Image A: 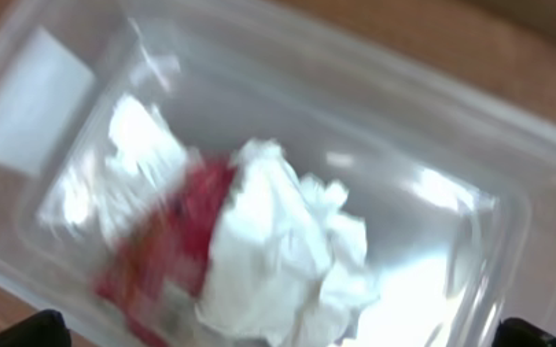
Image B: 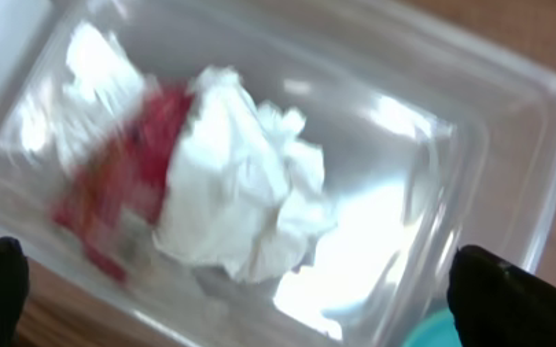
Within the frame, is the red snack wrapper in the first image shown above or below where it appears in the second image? below
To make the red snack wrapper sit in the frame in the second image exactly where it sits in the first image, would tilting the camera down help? no
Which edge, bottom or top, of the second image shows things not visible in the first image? bottom
